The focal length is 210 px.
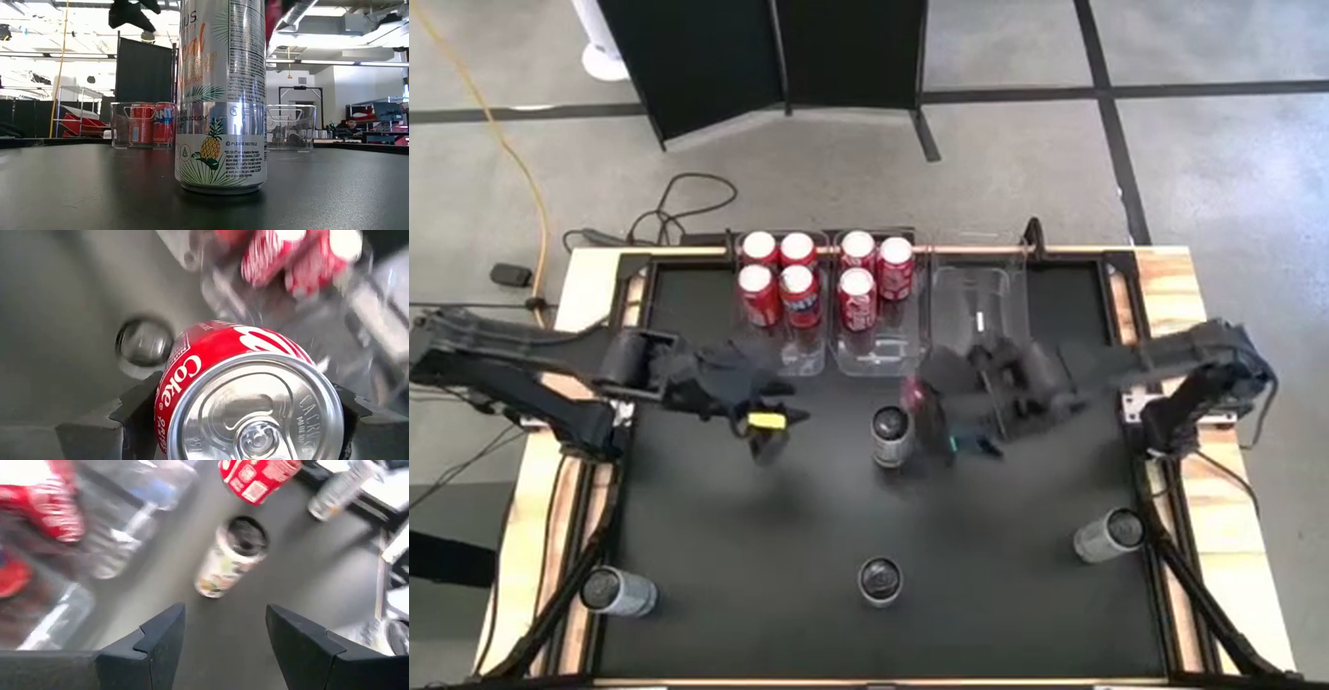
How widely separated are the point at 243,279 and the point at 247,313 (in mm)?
73

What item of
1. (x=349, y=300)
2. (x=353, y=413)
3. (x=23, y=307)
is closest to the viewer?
(x=353, y=413)

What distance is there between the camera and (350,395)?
0.076m

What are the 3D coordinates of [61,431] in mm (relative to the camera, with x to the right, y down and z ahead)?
(-27, 16, 39)

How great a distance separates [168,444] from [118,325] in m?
0.319

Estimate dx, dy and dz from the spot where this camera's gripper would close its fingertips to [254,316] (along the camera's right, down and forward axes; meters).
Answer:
(0.080, -0.075, 0.286)

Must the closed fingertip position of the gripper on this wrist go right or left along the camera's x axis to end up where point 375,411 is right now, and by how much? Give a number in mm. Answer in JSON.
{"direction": "right", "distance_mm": 43}

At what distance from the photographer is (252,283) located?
40.8cm

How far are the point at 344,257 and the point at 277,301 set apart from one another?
0.433 feet

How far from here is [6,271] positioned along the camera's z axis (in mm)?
333

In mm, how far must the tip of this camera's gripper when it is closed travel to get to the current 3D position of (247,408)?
42

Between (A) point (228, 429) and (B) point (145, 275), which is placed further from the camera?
(B) point (145, 275)

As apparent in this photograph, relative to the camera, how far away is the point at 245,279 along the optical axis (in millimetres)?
407

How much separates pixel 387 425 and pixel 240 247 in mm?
434

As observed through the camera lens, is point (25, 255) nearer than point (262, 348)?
No

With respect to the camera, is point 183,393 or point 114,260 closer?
point 183,393

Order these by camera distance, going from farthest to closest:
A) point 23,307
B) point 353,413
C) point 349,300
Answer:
point 349,300, point 23,307, point 353,413

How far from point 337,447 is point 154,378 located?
2.94 inches

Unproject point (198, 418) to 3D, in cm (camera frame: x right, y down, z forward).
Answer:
(-0.3, 2.3, 6.6)

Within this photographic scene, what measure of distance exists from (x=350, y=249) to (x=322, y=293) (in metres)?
0.138

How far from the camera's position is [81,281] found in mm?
352

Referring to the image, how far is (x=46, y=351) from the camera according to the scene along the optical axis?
31.6 centimetres

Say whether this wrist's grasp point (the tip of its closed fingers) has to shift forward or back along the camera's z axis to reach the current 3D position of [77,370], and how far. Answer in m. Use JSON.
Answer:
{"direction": "forward", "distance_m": 0.209}

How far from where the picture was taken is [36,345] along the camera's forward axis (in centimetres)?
31.6

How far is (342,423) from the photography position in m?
0.067

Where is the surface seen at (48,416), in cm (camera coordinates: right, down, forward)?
(-22.8, 10.2, 29.6)

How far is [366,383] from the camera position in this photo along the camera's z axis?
0.405 metres
